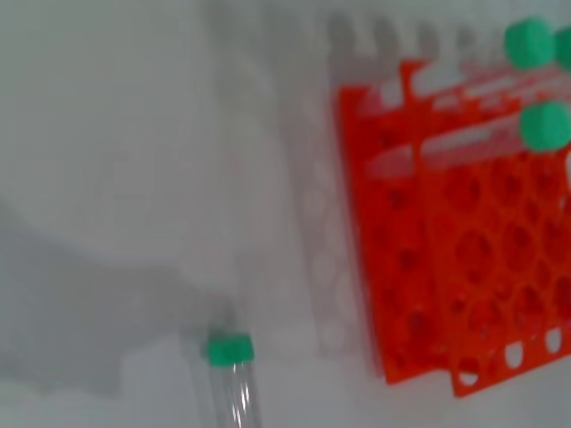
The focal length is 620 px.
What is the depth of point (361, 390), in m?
0.342
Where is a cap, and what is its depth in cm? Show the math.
Location: (227, 349)
Opposite edges: (205, 349), (252, 349)
Span in pixels = 252 − 205 = 47 px
Physical span ≈ 2.1 cm
Distance from the camera = focal length × physical span ÷ span in pixels = 620 × 2.1 ÷ 47 = 27.7 cm
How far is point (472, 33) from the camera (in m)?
0.417
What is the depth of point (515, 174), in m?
0.352
